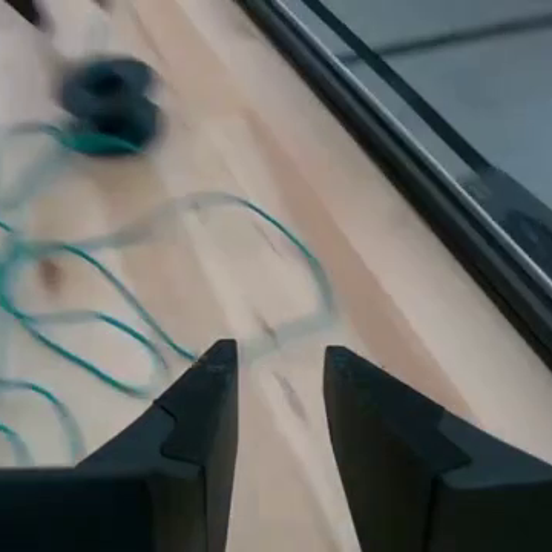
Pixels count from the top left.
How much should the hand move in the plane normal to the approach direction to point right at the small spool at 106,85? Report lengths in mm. 98 to the left / 60 up
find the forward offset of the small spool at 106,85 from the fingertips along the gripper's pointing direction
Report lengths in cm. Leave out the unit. 25.5
